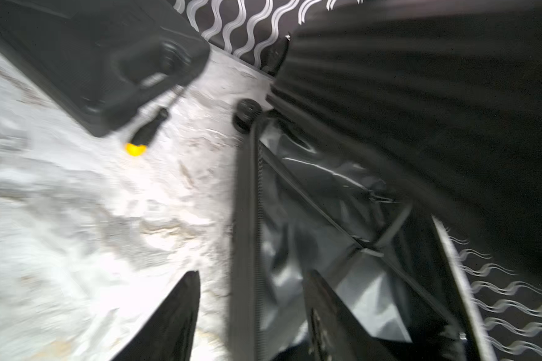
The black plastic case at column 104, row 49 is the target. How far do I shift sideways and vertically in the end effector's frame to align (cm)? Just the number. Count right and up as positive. [-19, 10]
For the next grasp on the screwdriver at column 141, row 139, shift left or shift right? left
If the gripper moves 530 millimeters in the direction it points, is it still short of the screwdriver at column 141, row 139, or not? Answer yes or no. No.
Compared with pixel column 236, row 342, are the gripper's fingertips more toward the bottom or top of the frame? Top.
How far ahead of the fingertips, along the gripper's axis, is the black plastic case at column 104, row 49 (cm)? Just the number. 24
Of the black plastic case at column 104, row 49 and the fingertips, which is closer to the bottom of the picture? The fingertips.
